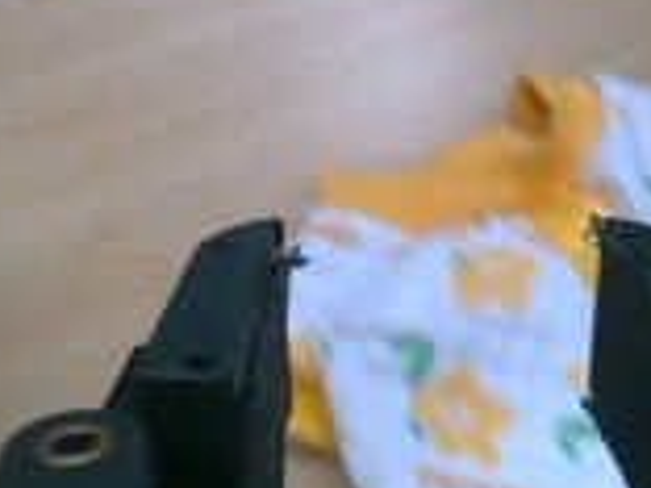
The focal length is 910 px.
- Which is nearest the camera out of pixel (461, 360) and pixel (118, 206)? Format: JSON
- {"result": "pixel (461, 360)"}
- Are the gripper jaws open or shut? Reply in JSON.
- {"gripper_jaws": "open"}
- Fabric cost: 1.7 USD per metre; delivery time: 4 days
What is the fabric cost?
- 1.7 USD per metre
- Do you think pixel (456, 2) or pixel (39, 177) is closer to the camera? Format: JSON
- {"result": "pixel (39, 177)"}
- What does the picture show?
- Two black gripper jaws are in front of a white and orange cloth item with a flower print, lying on a pale wood-look surface.
- depth from camera for the point seen at (511, 431)
Use m. Format: JSON
- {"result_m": 0.242}
- does pixel (548, 14) sit further than 0.16 m away from the lens
Format: JSON
- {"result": true}
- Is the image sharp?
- No, it is blurry and low in detail.
